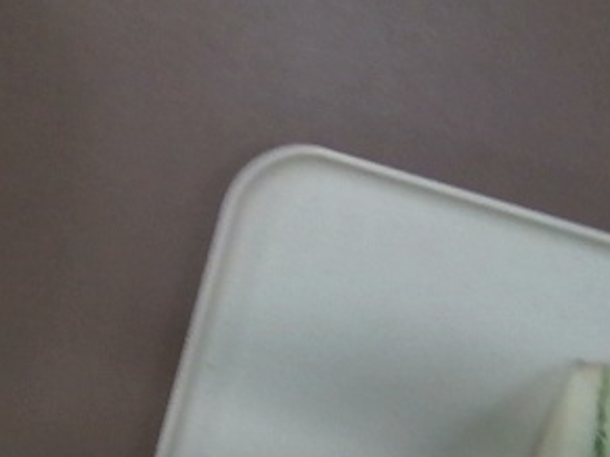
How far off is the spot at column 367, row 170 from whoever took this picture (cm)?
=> 34.2 centimetres
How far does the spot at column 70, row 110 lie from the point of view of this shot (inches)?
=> 14.1 inches
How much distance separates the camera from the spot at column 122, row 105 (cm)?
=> 35.6 centimetres
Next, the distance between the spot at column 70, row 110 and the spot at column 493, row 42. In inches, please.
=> 7.0 inches
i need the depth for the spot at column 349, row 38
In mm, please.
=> 344 millimetres
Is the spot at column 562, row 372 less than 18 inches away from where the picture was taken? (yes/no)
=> Yes
